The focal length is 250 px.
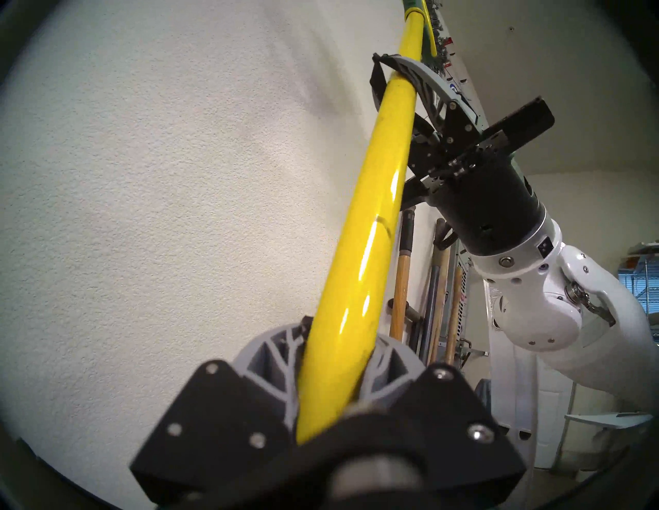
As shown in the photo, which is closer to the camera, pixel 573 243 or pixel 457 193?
pixel 457 193

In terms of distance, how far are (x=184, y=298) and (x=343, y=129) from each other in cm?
47.3

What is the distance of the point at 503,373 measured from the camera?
0.645 m

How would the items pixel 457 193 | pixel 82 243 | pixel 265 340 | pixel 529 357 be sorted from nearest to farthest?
1. pixel 265 340
2. pixel 457 193
3. pixel 82 243
4. pixel 529 357

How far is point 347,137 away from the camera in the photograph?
0.569 m

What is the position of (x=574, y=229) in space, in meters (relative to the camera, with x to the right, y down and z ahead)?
(2.659, -0.257, 2.255)

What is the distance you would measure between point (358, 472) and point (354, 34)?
842 millimetres

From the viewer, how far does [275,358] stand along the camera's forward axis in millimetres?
88

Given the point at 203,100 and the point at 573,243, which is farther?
the point at 573,243

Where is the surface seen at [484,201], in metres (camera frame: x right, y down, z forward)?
(0.114, -0.038, 0.172)

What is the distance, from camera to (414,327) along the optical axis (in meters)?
0.835

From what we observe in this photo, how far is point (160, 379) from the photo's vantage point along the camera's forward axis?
27.2cm

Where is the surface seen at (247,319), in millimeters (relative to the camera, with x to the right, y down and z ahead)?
(-121, 101, 372)

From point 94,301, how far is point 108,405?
0.120 meters

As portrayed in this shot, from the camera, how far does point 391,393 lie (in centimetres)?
7.3

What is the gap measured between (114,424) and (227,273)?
0.234 metres

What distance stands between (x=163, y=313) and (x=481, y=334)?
293.6cm

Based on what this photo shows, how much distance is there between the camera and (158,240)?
27.6 cm

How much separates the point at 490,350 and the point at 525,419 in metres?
0.222

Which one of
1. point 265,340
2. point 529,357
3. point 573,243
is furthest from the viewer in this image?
point 573,243

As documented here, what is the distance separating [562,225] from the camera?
7.722 ft

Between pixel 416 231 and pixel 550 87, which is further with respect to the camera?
pixel 550 87

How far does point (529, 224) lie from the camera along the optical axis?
170mm
